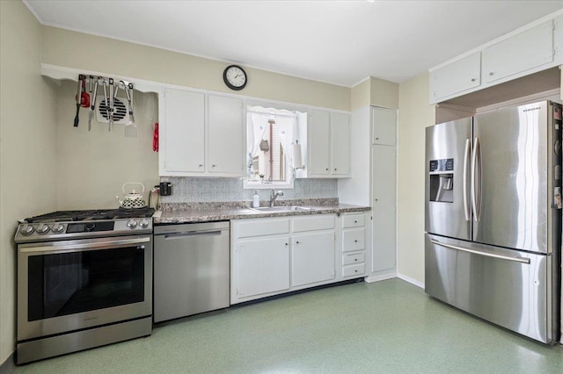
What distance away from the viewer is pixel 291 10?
7.11ft

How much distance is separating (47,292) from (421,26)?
148 inches

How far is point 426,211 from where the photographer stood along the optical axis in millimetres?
3014

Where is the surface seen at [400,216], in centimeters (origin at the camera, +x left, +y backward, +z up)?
(-163, -364, -40)

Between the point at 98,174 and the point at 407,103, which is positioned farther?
the point at 407,103

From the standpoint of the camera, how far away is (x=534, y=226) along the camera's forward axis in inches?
84.0

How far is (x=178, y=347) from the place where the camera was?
2.11m

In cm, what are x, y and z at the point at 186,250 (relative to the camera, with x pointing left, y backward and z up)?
(89, -246, -59)

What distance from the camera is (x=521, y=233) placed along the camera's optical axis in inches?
87.0

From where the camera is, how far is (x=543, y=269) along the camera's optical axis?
82.4 inches

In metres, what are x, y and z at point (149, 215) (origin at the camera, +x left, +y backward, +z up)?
(1.16, -2.34, -0.25)

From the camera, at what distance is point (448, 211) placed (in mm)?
2746

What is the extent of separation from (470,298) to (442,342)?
67 centimetres

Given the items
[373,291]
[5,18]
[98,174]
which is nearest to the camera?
[5,18]

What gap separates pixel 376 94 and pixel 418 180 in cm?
126

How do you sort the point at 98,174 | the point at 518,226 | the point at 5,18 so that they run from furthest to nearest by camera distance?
the point at 98,174 > the point at 518,226 > the point at 5,18

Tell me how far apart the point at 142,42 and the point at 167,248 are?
2.06m

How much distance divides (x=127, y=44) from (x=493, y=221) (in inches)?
151

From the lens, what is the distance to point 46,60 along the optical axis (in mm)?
2348

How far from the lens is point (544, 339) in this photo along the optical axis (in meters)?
2.07

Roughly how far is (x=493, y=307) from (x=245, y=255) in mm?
2323

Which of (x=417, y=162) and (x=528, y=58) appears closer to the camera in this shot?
(x=528, y=58)
